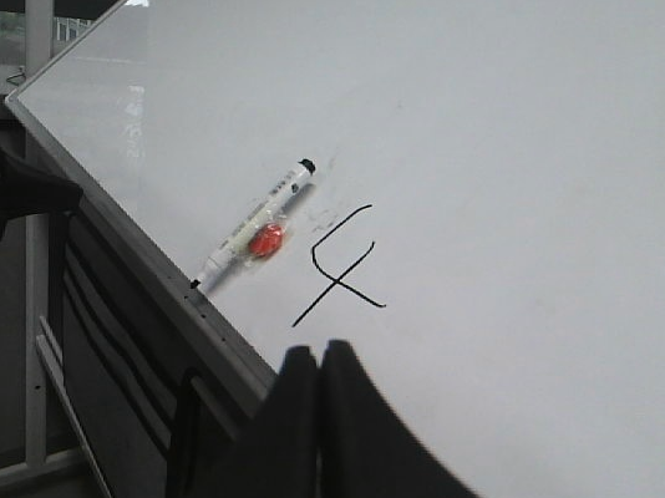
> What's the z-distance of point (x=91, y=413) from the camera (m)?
About 0.847 metres from the camera.
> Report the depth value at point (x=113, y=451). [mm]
Roughly 782 millimetres.
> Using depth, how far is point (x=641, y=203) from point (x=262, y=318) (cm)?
Looks like 24.4 centimetres.
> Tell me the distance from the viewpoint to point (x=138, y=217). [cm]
About 56.4 centimetres.
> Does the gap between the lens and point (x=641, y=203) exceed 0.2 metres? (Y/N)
Y.
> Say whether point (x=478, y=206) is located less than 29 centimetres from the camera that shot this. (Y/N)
N.
